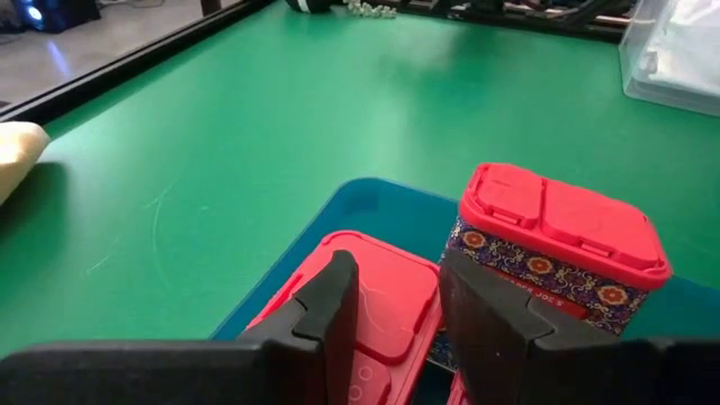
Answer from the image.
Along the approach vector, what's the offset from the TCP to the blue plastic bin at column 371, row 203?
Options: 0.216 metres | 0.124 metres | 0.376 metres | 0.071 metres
0.124 metres
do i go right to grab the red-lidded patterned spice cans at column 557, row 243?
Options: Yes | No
Yes
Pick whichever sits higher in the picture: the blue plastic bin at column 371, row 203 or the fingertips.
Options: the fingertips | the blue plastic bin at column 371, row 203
the blue plastic bin at column 371, row 203
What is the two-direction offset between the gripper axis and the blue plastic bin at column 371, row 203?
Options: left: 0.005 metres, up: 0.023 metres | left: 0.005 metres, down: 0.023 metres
left: 0.005 metres, down: 0.023 metres
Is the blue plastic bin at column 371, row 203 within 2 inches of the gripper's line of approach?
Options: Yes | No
Yes
